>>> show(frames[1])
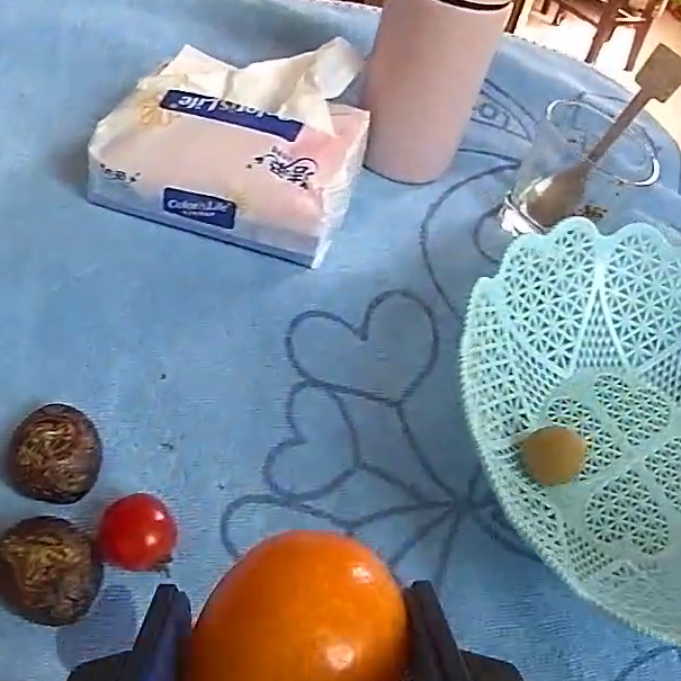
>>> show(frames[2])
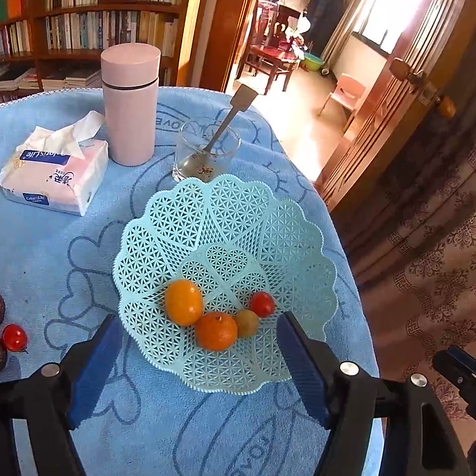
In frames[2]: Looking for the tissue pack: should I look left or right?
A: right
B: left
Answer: B: left
